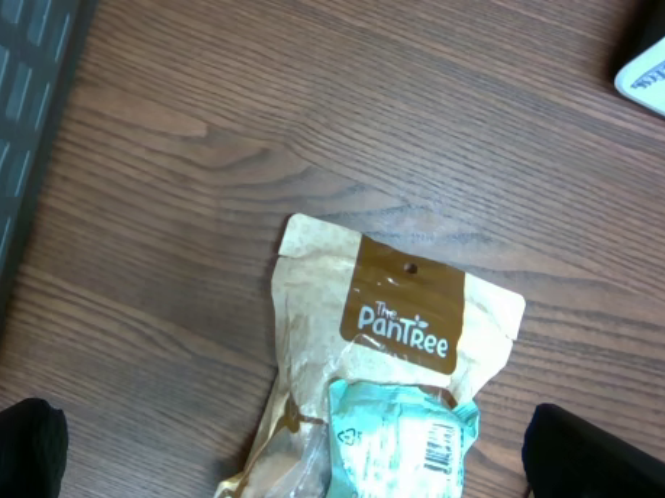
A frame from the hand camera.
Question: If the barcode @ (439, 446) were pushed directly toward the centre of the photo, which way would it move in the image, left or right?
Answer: left

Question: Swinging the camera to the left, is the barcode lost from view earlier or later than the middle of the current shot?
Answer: earlier

